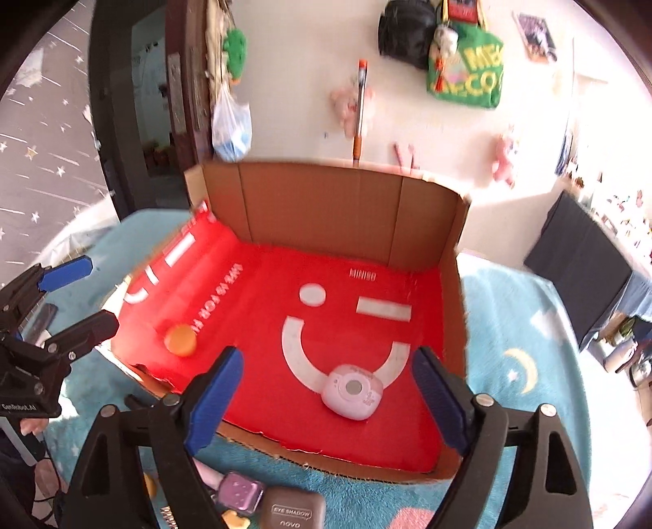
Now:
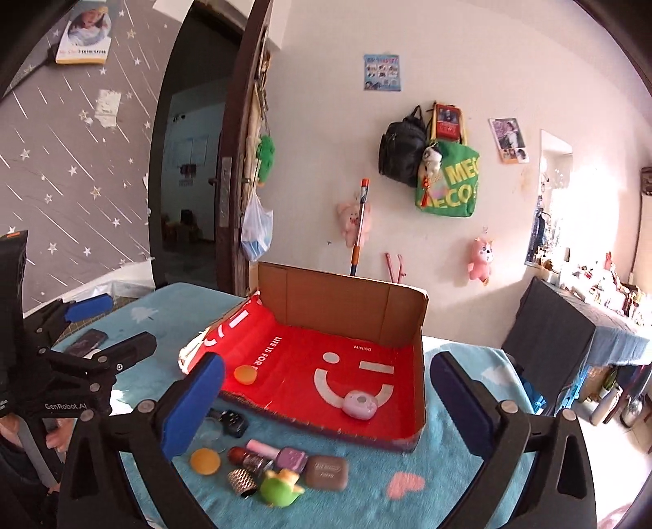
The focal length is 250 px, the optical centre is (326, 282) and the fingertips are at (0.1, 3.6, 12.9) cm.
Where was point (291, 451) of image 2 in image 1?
[238, 480]
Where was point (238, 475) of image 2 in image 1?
[167, 515]
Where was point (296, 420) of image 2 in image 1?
[246, 430]
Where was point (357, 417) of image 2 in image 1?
[346, 416]
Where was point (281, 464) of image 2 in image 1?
[225, 501]
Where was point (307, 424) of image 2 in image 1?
[263, 440]
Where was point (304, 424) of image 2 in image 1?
[257, 439]
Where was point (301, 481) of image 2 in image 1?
[254, 526]
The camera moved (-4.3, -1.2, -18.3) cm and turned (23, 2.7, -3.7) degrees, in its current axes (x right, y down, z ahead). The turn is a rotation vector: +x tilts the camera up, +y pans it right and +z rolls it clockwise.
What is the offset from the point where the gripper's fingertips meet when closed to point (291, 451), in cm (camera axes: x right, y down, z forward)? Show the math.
Match in image 1: (238, 480)
Lens distortion: too large to triangulate
Depth ≈ 24.8 cm
Right of the camera ≈ -4.2 cm
Down from the camera ≈ 20.2 cm
Offset = (right, down, depth) - fingertips = (-4.2, 20.2, 24.8) - (0.1, 3.6, 12.9) = (-4.3, 16.6, 11.9) cm
Is that point where the fingertips would close? no
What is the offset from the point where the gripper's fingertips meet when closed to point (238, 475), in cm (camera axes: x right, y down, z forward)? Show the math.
Match in image 1: (167, 515)
Lens distortion: too large to triangulate
Depth ≈ 20.0 cm
Right of the camera ≈ -9.7 cm
Down from the camera ≈ 21.1 cm
Offset = (right, down, depth) - fingertips = (-9.7, 21.1, 20.0) - (0.1, 3.6, 12.9) = (-9.8, 17.5, 7.1) cm
Is that point where the fingertips would close? no
